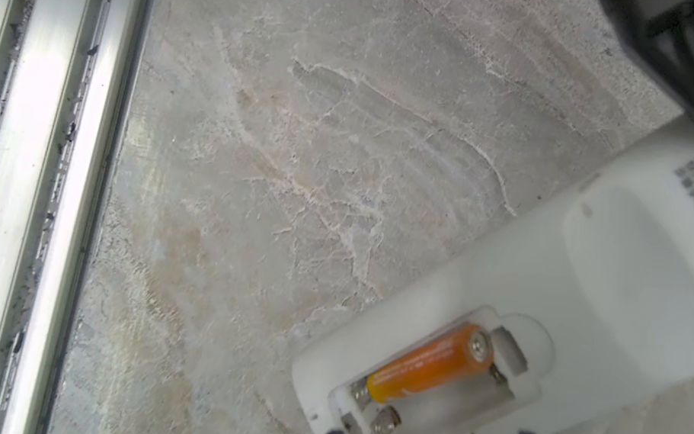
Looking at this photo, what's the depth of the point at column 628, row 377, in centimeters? 11.1 cm
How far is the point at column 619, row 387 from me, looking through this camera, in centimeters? 11.3 cm
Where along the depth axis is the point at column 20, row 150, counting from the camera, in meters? 0.260 m
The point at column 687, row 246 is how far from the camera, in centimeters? 9.8 cm
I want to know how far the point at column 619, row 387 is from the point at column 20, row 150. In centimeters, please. 26.4 cm
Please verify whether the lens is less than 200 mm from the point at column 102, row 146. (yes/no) no
